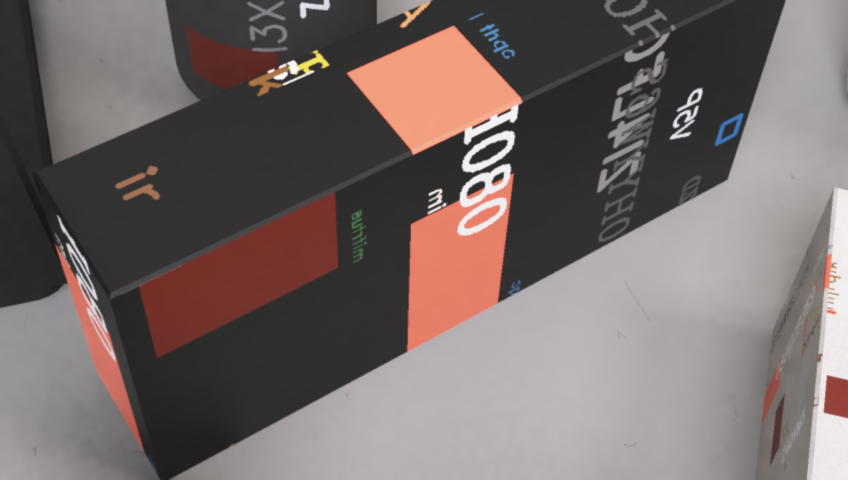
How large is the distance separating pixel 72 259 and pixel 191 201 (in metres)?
0.031

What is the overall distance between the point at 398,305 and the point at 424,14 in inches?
2.85

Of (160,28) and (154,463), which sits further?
(160,28)

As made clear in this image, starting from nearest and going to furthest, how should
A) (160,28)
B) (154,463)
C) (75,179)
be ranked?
1. (75,179)
2. (154,463)
3. (160,28)

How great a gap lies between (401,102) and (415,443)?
92 mm

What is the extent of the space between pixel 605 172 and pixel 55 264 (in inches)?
5.64

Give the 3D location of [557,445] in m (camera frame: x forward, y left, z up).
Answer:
(0.341, -0.034, -0.052)

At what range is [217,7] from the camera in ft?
1.188

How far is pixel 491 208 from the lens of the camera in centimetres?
32.7

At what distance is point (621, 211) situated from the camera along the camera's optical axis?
369 millimetres

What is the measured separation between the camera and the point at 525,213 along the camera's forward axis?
0.339 m

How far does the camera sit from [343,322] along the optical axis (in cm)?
32.5

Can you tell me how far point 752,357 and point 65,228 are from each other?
0.184m

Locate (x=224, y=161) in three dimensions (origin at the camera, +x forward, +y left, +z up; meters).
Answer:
(0.288, 0.043, 0.017)

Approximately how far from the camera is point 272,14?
0.362 m

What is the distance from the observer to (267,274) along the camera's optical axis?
29.2 cm

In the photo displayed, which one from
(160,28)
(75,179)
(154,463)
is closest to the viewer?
(75,179)

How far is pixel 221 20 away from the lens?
1.200 ft

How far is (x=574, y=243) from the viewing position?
1.202 ft

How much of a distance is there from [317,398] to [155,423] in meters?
0.050

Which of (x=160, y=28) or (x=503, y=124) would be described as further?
(x=160, y=28)

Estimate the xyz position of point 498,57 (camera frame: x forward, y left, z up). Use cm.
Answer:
(30.8, -1.7, 4.2)

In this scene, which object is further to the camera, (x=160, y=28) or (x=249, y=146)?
(x=160, y=28)
